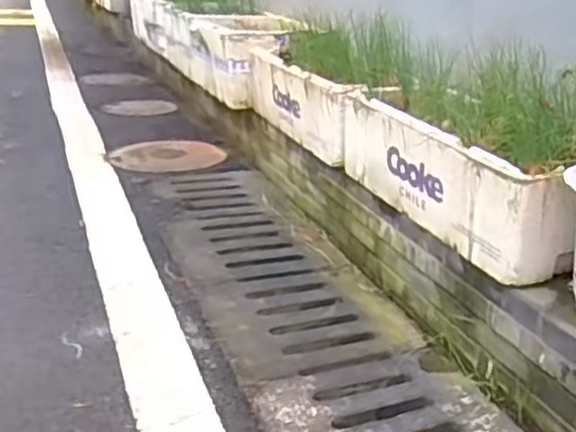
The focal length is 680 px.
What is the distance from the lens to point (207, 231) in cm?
220.9

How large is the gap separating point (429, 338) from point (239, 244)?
72.4cm

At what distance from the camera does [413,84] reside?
1836 millimetres

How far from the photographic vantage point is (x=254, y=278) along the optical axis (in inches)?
76.92

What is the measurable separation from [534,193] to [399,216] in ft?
1.772

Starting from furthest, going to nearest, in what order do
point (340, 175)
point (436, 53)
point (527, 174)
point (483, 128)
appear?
1. point (340, 175)
2. point (436, 53)
3. point (483, 128)
4. point (527, 174)

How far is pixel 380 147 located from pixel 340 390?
648mm

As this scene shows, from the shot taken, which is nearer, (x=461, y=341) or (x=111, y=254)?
(x=461, y=341)

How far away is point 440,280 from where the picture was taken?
159.7 centimetres

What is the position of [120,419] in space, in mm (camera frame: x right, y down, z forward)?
(-315, 401, 1411)

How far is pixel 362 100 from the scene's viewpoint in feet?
6.109

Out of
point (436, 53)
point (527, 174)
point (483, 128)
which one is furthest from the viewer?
point (436, 53)

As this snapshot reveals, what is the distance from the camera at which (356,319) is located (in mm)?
1775

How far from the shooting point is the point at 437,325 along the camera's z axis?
5.359 ft

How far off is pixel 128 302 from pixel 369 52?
1062 mm

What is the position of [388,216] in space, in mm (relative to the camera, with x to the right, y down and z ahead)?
(281, 3, 1835)

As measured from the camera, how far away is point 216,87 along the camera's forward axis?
289.5 centimetres

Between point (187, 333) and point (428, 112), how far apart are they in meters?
0.789

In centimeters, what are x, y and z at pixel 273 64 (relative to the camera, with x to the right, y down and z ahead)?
(-3.1, -52.4, 244.9)

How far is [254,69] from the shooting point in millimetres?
2684

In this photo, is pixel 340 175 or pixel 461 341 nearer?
pixel 461 341

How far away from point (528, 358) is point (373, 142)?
29.75 inches

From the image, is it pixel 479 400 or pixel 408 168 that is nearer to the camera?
pixel 479 400
